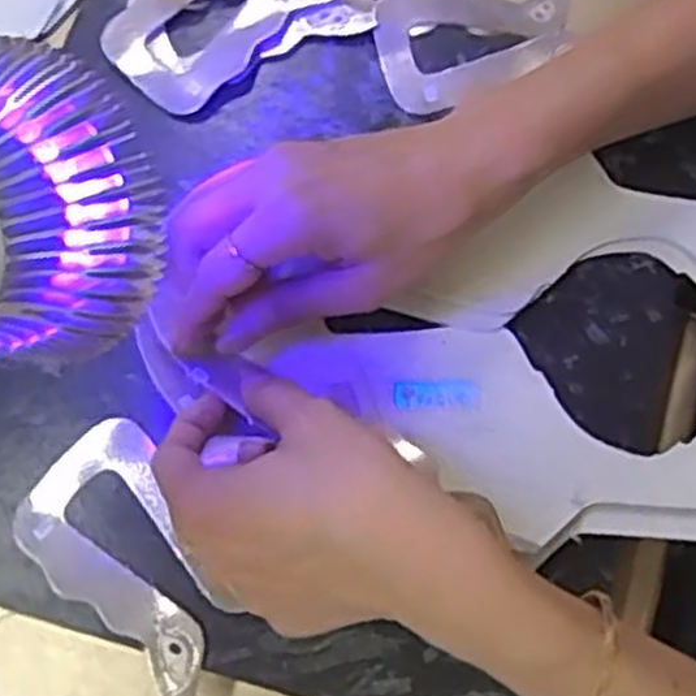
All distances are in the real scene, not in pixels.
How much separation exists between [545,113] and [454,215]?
2.12 inches

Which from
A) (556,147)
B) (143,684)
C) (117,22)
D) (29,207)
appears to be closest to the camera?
(29,207)

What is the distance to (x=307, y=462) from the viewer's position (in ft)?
1.04

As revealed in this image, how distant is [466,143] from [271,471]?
144 mm

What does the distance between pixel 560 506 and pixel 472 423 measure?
48 mm

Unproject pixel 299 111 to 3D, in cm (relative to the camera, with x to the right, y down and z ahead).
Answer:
(-2.2, -11.0, 43.4)

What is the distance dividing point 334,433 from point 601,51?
0.19 m

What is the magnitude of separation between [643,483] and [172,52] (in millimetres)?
294

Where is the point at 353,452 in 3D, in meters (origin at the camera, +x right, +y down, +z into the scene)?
(0.002, 0.035, 0.318)

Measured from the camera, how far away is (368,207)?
0.34 metres

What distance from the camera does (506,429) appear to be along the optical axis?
0.39m

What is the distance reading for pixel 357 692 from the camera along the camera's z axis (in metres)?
0.37

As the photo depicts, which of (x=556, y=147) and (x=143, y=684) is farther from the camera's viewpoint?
(x=143, y=684)

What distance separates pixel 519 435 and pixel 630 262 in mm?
93

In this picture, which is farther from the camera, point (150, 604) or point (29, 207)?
point (150, 604)

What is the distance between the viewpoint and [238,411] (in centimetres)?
37.4

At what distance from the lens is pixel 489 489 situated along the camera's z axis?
38.1cm

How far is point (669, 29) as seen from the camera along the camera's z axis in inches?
14.68

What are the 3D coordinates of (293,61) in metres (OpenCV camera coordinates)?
(-0.026, -0.136, 0.442)

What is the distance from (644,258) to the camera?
410mm

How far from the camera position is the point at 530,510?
378 mm

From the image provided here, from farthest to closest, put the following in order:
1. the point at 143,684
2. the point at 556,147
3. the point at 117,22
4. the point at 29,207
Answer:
the point at 117,22 > the point at 143,684 > the point at 556,147 > the point at 29,207
